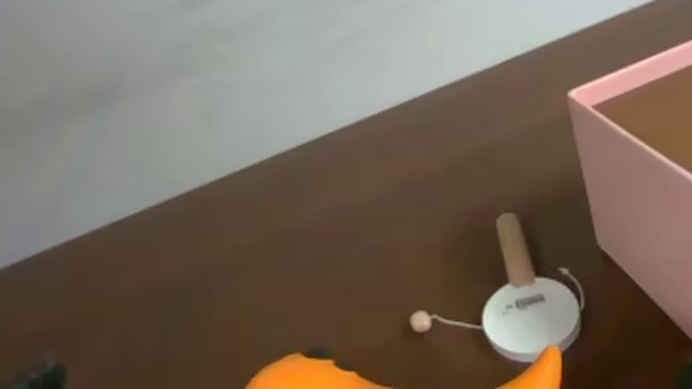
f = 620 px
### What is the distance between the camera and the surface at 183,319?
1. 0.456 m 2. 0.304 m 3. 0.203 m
1

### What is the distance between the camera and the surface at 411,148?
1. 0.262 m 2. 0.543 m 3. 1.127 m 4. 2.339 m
2

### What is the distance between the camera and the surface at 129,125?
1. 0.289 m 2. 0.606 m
2

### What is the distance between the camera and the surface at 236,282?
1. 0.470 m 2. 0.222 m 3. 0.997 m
1

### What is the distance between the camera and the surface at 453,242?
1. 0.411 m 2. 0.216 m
1

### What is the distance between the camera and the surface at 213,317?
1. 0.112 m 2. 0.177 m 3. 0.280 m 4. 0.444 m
4

